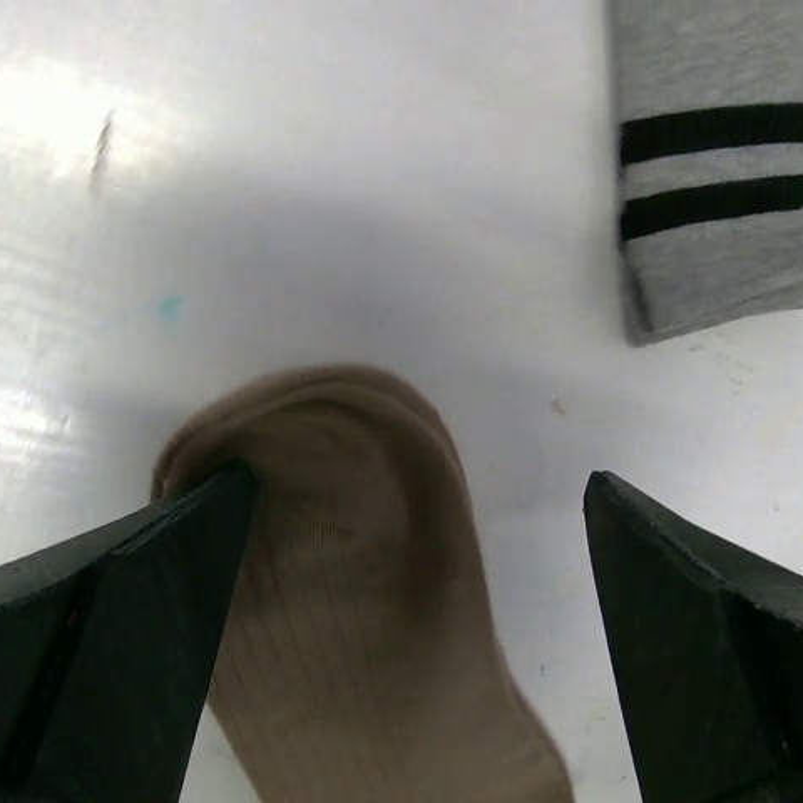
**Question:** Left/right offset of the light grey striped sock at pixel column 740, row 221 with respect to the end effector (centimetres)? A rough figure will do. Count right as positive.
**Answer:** 9

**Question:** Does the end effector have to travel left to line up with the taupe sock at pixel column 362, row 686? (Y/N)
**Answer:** Y

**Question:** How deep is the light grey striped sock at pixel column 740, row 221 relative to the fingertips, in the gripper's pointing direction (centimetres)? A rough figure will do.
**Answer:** 7

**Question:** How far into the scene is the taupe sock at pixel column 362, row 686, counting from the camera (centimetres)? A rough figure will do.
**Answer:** 18

